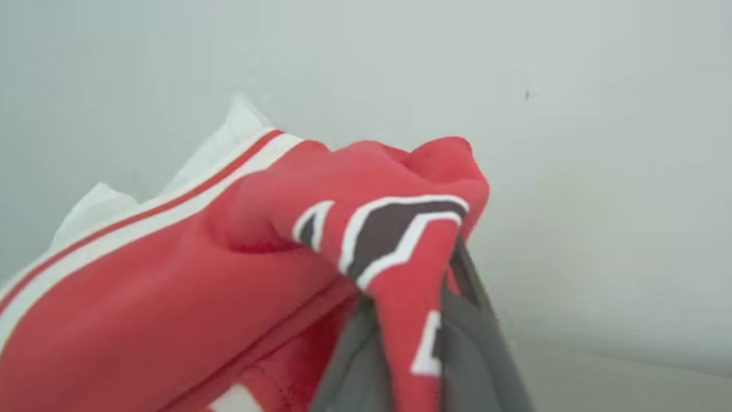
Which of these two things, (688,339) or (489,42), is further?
(688,339)

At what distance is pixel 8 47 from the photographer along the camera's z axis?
489mm

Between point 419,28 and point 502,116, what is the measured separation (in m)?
0.129

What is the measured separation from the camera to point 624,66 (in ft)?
1.553

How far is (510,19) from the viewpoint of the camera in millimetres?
455

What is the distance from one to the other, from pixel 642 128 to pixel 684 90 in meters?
0.057

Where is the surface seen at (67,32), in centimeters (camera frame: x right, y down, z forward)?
(-28.5, -16.6, 48.0)

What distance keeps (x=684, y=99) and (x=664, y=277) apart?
0.873 feet

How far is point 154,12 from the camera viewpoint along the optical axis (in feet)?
1.533

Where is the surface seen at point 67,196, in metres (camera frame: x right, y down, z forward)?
(-0.344, -0.010, 0.578)

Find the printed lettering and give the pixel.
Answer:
[383, 226]

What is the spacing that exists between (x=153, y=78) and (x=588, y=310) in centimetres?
62.7

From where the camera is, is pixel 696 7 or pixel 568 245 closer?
pixel 696 7

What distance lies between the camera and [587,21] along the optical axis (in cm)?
45.3

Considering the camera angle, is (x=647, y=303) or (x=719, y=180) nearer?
(x=719, y=180)

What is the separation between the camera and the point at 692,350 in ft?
2.282

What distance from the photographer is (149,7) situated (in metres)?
0.465

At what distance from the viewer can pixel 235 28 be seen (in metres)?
0.472
